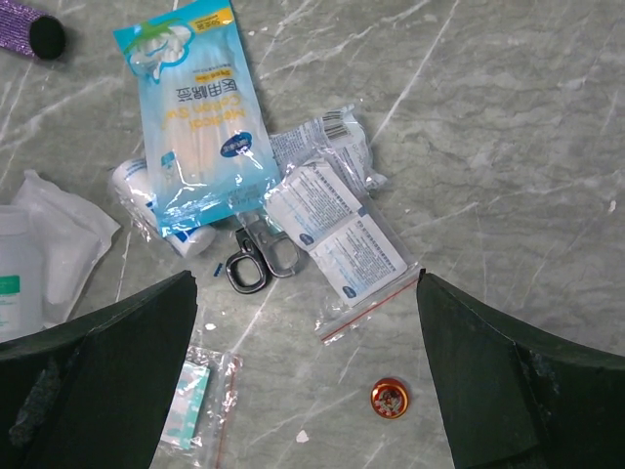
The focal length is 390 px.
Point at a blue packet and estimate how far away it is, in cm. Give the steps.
Position in the image: (209, 153)
Endpoints: (144, 129), (255, 96)
Size in pixels = sqrt((255 - 144)^2 + (129 - 96)^2) = 116 px
True size ≈ 8.5 cm
Depth = focal length * true size / size in pixels = 390 * 8.5 / 116 = 28.6 cm
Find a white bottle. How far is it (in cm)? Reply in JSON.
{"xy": [20, 256], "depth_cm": 28.6}
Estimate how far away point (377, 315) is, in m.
0.271
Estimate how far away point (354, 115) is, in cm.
27.6
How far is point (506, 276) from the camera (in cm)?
25.6
